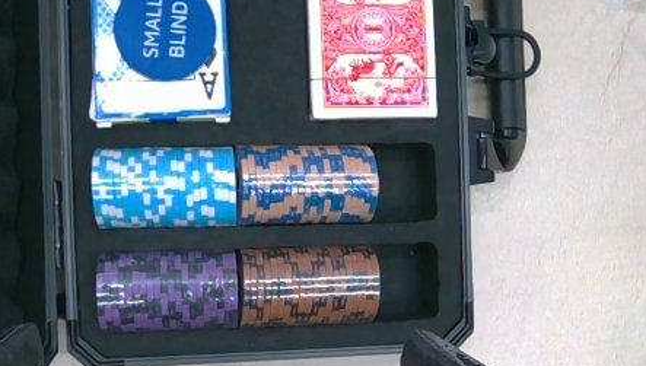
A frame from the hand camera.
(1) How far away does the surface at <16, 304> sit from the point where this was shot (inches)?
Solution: Somewhere near 11.3 in.
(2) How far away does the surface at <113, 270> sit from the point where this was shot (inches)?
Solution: Somewhere near 11.2 in.
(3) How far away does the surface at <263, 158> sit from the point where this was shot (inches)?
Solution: Somewhere near 12.0 in.
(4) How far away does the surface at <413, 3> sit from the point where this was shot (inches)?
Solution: Somewhere near 13.3 in.
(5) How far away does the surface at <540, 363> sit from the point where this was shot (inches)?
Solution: Somewhere near 15.8 in.
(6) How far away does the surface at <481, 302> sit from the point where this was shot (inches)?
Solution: Somewhere near 15.6 in.
